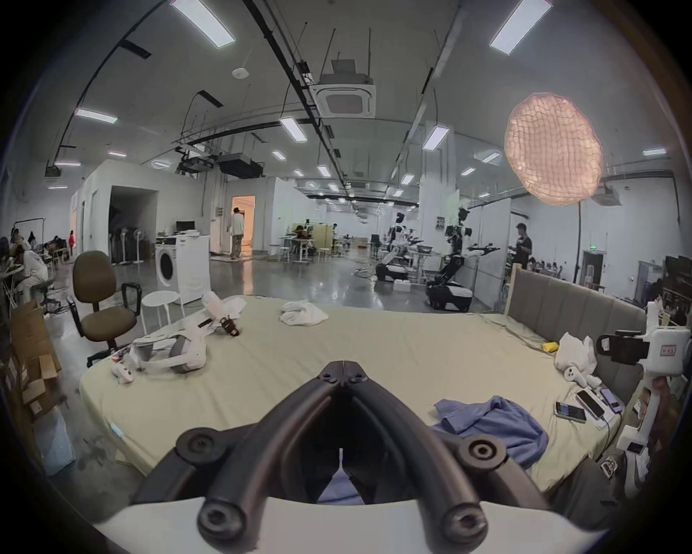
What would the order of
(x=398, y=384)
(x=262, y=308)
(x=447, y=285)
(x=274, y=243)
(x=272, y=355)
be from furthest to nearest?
(x=274, y=243), (x=447, y=285), (x=262, y=308), (x=272, y=355), (x=398, y=384)

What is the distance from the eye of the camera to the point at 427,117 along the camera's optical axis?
15.656 feet

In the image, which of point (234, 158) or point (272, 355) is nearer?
point (272, 355)

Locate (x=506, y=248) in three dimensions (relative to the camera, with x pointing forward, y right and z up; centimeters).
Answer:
(234.7, 232.0, 42.2)

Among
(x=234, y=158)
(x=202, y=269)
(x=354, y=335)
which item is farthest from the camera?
(x=234, y=158)

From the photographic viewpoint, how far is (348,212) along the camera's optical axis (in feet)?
25.223

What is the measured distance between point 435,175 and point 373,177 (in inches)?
124.07

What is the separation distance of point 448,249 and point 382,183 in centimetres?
603.9

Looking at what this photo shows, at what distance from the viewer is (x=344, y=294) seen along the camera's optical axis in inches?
132.30

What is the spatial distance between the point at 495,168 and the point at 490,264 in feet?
21.454

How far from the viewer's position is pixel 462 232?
2531 millimetres

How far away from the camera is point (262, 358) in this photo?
635mm

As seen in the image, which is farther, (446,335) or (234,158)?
(234,158)

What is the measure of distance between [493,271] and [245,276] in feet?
15.488

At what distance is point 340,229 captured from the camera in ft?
25.531

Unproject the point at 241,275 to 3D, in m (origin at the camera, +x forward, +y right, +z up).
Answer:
(4.105, -2.304, 0.047)

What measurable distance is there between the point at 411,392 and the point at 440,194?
21.449 ft

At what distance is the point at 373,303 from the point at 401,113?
19.251ft

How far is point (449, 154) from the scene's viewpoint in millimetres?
5346

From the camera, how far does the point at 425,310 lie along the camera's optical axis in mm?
2719

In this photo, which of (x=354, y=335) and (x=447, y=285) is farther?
(x=447, y=285)

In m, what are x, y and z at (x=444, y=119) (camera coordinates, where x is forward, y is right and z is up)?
(4.737, 3.126, 5.035)

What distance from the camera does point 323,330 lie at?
90.6 cm
